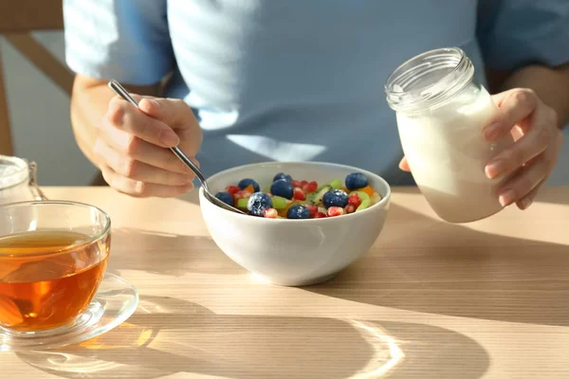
- Find the distance between pixel (212, 57) and the camera. I need it in millimeters.
- It's 1085mm away.
- The white bowl rim at (286, 220) is how far from the camera? I need it in millimeters.
- Roughly 740mm.
- What's the range from the camera to the white ceramic bowl? I need it in millimeters.
- I'd say 743mm.
- distance camera the metal spoon
I need it in millimeters.
- 841mm or so.
- Report the depth value at the glass jar at (448, 133). I need it in millimeters.
- About 810mm.
- Of pixel (319, 110) and pixel (427, 315), which has the smaller depth?
- Pixel (427, 315), I think.
